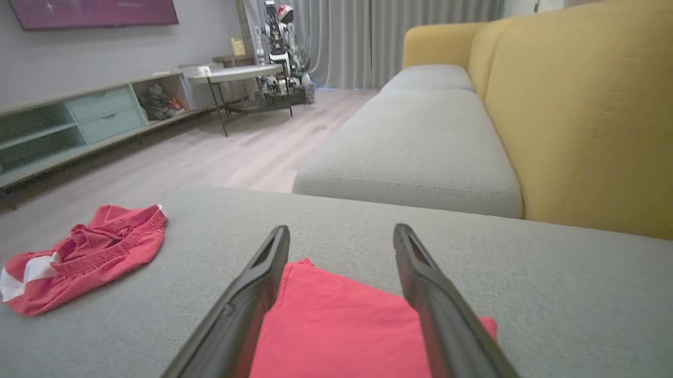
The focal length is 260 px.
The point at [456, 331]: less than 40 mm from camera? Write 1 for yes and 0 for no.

0

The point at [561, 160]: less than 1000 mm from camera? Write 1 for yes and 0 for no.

1

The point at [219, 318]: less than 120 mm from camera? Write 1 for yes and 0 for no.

1

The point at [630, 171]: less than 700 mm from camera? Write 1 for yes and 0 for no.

1

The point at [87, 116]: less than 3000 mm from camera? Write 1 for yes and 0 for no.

1

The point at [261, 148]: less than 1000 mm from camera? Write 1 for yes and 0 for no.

0

